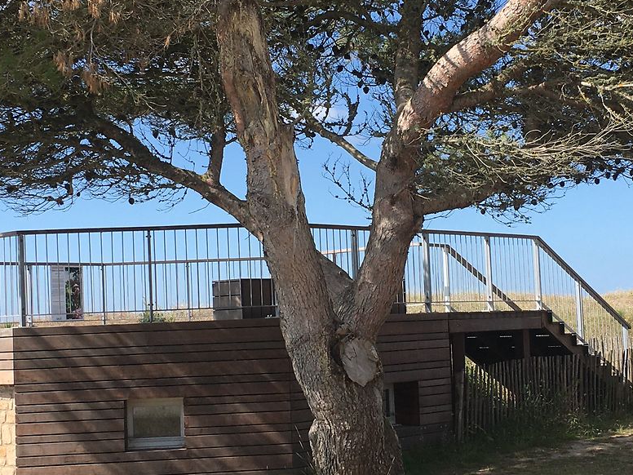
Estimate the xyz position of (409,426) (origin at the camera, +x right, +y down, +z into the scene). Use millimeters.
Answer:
(1458, 2974, 13472)

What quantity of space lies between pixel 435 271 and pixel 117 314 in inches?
204

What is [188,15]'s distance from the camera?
929 centimetres

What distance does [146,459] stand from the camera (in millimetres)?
11389

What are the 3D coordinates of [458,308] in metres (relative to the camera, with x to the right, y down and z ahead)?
(2.38, 1.19, 14.41)

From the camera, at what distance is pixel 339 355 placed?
948cm

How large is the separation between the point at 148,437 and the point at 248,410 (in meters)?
1.44

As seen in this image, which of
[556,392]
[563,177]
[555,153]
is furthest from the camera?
[556,392]

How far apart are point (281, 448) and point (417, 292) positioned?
12.4 feet

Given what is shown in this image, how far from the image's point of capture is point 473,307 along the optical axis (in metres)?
14.8

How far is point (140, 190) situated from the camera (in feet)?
39.8

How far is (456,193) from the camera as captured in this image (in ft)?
32.8

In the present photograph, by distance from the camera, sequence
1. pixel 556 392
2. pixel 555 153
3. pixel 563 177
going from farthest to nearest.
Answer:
pixel 556 392, pixel 563 177, pixel 555 153

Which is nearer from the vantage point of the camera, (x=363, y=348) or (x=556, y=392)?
(x=363, y=348)

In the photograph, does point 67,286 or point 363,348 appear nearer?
point 363,348

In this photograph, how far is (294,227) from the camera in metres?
9.45

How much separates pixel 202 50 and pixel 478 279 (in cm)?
650

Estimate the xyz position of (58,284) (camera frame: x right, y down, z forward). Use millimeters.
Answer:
(-3461, 630, 11596)

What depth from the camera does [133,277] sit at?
38.2 feet

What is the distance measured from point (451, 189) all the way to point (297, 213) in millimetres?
1856

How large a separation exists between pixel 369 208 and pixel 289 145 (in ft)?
4.38

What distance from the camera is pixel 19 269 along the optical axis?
452 inches

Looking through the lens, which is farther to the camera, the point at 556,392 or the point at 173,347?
the point at 556,392
